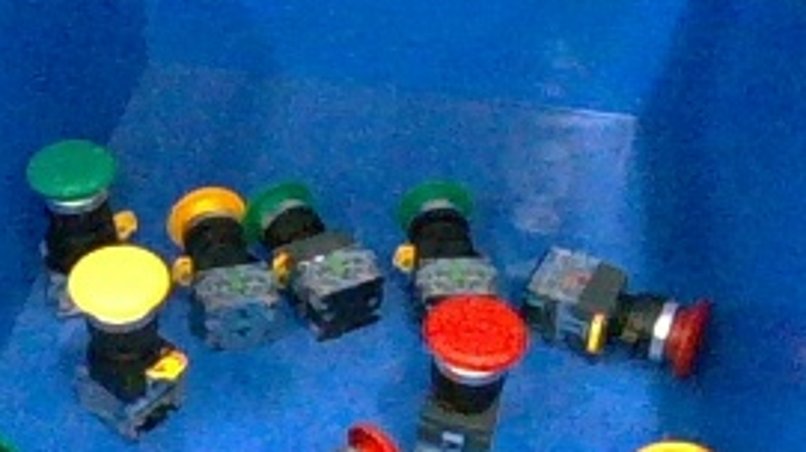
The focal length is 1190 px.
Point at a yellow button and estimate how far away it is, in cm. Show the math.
Pixel: (117, 283)
Edge pixels: (66, 286), (171, 286)
Apparent span = 171 - 66 = 105 px
Physical span ≈ 4.1 cm
Depth = focal length · physical span / apparent span = 1190 · 4.1 / 105 = 46.5 cm
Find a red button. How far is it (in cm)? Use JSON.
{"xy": [474, 340], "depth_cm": 45.3}
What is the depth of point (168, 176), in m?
0.639
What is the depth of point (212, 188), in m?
0.573
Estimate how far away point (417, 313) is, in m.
0.560
